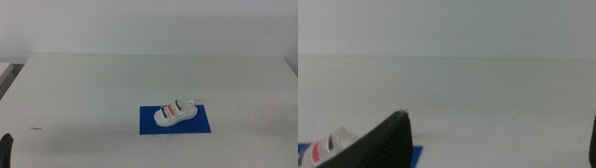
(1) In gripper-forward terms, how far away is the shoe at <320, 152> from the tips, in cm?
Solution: 22.5 cm
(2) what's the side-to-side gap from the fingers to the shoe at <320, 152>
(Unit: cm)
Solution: left 22.1 cm
